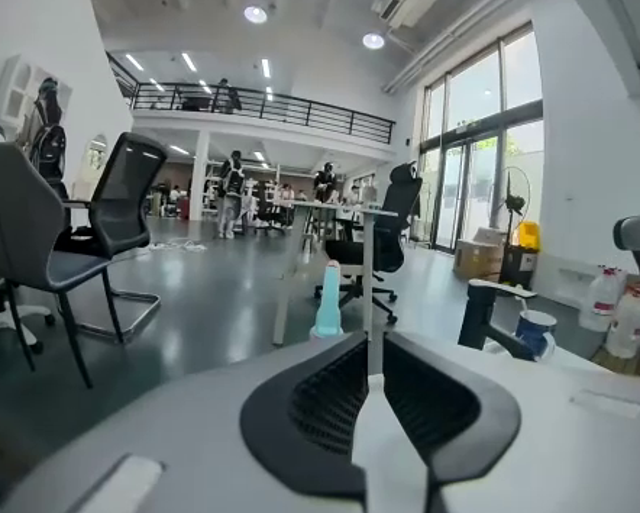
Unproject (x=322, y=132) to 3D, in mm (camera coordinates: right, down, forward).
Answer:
(-49, -3007, 4893)

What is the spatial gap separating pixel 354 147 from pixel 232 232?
12.006 ft

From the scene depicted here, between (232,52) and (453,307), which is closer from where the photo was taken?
(453,307)

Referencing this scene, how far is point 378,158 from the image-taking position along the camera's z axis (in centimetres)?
541.7

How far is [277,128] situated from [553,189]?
17.607 ft

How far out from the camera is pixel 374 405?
0.252 meters

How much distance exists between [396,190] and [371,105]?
5.158 meters

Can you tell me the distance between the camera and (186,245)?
113.50 inches

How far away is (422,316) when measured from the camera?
57.36 inches

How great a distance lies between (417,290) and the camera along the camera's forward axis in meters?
1.968

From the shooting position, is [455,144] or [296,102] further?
[296,102]

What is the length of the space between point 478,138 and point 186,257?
15.889 feet

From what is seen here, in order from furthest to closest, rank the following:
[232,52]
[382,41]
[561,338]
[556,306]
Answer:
[232,52], [382,41], [556,306], [561,338]

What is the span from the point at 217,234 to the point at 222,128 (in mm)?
2576

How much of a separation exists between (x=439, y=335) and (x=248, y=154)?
680.7 cm

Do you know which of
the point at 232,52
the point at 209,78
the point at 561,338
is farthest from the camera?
the point at 209,78

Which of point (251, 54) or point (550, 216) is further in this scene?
point (251, 54)

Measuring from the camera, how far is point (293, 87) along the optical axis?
469.3 cm

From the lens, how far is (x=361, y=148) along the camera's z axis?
205.26 inches

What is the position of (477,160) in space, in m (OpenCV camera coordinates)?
(2.785, -1.741, 3.042)

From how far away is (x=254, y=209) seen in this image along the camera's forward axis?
4441 mm

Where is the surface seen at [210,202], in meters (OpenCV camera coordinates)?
(-2.784, -1.297, 5.350)

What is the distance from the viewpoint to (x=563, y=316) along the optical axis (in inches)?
46.23
